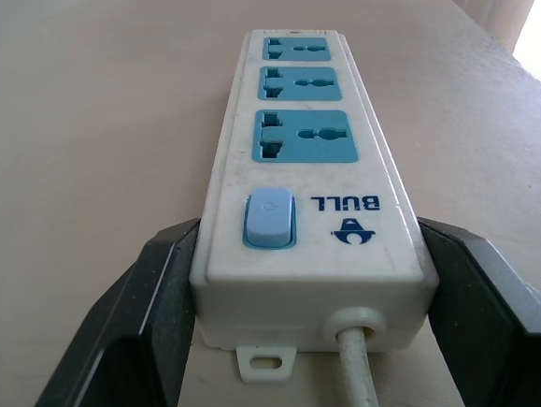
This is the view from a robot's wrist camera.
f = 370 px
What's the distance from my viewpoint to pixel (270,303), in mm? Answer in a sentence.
From the look of it, pixel (270,303) is 85 mm from the camera.

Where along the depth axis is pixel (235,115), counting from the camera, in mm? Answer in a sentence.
Pixel (235,115) appears at a camera distance of 137 mm.

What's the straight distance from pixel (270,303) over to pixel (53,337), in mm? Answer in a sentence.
The actual distance between pixel (270,303) and pixel (53,337) is close to 66 mm.

